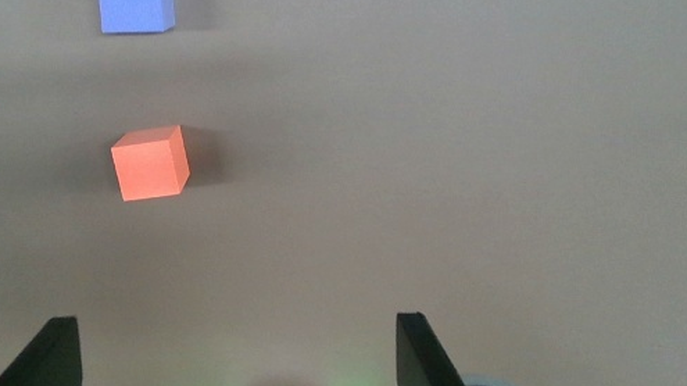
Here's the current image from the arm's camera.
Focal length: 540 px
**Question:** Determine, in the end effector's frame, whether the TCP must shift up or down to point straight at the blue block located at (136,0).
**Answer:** up

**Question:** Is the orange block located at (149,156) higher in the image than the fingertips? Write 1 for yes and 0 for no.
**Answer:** 1

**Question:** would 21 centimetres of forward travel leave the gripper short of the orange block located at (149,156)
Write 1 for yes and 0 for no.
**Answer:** 1

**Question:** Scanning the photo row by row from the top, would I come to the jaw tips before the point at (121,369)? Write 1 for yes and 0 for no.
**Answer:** 1

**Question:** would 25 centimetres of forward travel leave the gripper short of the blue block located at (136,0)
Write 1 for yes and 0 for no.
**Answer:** 1

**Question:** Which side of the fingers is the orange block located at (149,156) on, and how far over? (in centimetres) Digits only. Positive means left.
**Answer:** 11.7

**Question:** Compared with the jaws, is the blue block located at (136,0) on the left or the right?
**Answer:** left

